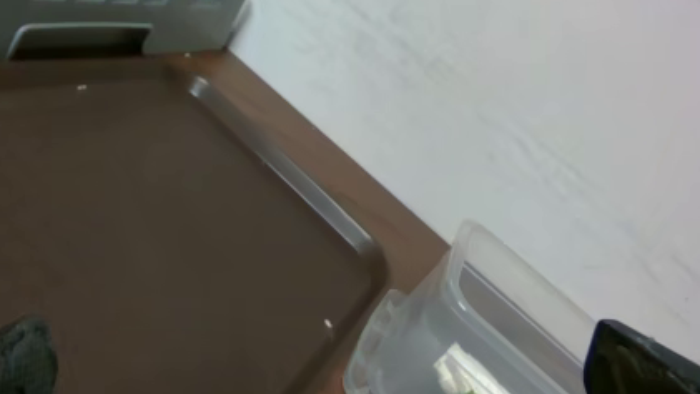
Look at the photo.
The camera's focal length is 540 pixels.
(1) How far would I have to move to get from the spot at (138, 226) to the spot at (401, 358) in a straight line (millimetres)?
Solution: Around 202 mm, point to point.
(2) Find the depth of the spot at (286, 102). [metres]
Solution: Looks like 0.645 m.
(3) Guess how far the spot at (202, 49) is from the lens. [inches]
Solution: I'd say 23.6 in.
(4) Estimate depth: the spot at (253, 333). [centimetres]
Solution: Estimated at 33.4 cm.
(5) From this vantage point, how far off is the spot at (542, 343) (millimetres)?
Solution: Around 434 mm.
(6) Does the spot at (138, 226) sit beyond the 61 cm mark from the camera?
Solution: no
